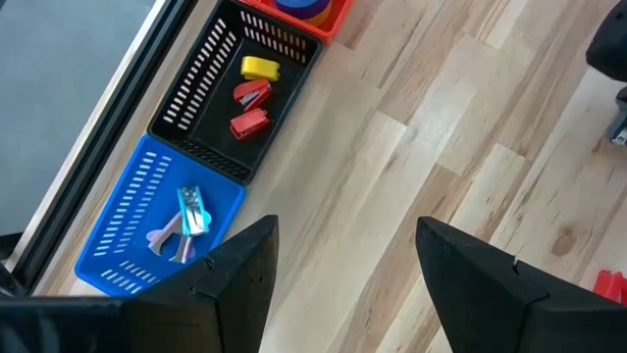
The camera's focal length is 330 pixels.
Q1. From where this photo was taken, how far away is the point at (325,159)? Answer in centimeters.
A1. around 36.0 cm

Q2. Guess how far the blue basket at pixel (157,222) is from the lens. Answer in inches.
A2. around 14.5 in

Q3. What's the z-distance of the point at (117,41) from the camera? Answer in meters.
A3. around 1.293 m

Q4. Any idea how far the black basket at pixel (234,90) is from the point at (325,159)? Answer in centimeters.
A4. around 12.1 cm

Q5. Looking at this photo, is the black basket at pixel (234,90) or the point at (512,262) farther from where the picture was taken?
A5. the black basket at pixel (234,90)

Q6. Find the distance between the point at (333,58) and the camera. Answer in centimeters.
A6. around 36.5 cm

